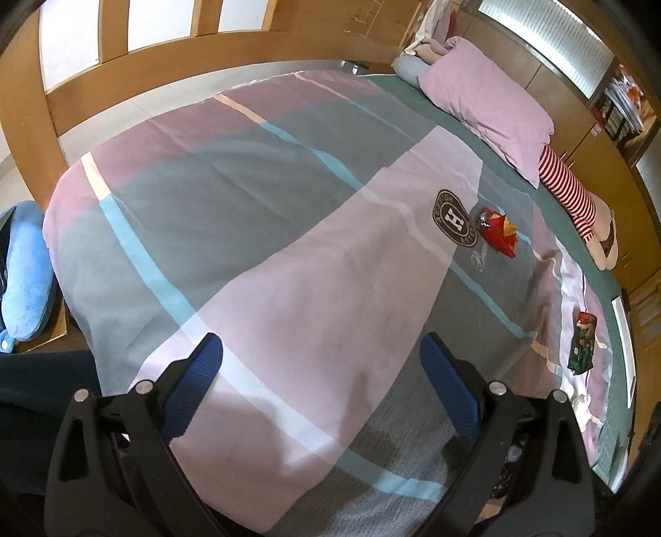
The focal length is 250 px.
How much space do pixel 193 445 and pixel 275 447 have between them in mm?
50

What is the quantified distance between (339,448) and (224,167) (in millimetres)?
250

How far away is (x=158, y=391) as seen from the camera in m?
0.06

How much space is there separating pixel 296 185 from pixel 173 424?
0.701 feet

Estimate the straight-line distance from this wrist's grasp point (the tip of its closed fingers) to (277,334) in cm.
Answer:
3.8

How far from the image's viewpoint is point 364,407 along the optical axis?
147 mm

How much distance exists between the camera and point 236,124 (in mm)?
262

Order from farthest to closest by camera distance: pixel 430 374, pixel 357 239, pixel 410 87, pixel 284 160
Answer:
pixel 410 87
pixel 284 160
pixel 357 239
pixel 430 374

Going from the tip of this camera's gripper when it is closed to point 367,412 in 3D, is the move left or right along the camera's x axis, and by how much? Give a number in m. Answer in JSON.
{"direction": "right", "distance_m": 0.031}

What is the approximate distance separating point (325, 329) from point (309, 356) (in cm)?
2.2

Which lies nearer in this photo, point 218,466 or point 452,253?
point 218,466

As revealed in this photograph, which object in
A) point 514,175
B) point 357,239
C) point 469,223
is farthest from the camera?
point 514,175

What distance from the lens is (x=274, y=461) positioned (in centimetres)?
11.5

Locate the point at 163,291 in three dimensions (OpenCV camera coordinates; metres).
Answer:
(-0.105, 0.017, 0.146)

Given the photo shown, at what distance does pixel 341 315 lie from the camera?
6.93 inches

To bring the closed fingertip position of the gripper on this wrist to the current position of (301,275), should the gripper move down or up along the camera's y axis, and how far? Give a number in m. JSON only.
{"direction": "up", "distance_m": 0.028}

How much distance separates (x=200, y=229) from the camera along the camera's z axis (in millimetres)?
179

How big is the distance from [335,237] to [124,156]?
24.3cm

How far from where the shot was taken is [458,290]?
0.735 ft

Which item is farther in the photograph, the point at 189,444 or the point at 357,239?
the point at 357,239

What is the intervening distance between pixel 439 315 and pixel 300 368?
0.422 feet

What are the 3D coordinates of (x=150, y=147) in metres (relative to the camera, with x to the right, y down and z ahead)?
(-0.184, -0.128, 0.207)

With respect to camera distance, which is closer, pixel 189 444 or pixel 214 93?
pixel 189 444

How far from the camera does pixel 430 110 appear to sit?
1.739 feet

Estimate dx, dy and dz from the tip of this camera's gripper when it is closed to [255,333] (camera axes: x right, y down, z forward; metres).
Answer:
(-0.040, 0.008, 0.022)

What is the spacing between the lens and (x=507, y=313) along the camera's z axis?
0.23 metres

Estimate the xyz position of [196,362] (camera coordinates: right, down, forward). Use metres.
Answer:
(-0.049, 0.038, 0.086)
